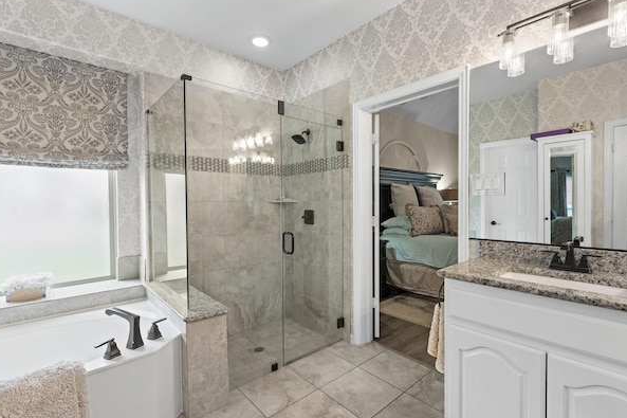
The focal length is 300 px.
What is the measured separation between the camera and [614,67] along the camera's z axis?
142 cm

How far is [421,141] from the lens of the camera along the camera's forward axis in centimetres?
474

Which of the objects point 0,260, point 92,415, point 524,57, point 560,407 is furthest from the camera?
point 0,260

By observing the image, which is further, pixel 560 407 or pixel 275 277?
pixel 275 277

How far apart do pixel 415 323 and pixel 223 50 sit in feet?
10.8

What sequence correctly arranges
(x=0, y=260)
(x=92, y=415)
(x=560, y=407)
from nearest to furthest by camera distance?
(x=560, y=407)
(x=92, y=415)
(x=0, y=260)

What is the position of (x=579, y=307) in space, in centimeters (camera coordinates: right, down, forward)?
(97, 36, 108)

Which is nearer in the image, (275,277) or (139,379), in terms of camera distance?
(139,379)

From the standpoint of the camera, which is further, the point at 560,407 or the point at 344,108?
the point at 344,108

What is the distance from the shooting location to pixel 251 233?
8.66 ft

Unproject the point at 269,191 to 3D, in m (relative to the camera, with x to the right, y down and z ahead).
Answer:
(-0.39, -0.16, 2.62)

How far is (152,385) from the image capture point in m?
1.62

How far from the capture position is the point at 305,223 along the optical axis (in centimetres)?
274

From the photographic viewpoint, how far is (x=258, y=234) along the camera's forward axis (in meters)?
2.66

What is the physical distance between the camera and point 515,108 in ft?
5.67

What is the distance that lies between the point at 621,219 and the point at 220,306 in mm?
2169

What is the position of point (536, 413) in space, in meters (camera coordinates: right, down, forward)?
(0.89, 0.82, 1.18)

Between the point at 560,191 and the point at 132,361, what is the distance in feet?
7.95

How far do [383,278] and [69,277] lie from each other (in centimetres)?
319

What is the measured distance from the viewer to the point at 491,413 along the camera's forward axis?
4.32 feet

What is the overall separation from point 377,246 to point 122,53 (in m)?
2.60

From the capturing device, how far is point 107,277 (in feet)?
8.48

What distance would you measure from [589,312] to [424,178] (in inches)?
151
